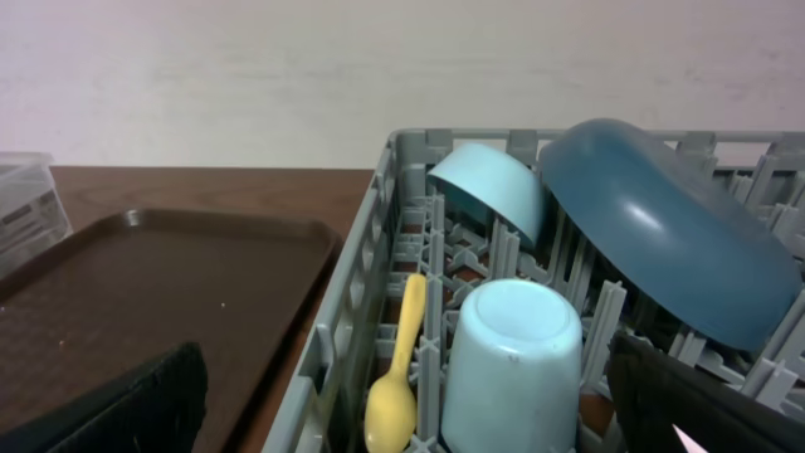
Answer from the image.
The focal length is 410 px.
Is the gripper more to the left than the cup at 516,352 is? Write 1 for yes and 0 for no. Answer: 1
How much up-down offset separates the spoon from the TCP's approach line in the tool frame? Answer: Down: 131mm.
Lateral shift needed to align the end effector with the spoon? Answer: Left: 5mm.
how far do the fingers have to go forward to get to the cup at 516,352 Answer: About 66mm.
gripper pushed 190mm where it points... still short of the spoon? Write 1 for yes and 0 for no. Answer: 0
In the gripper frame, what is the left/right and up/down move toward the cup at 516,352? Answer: Right: 51mm / down: 53mm.
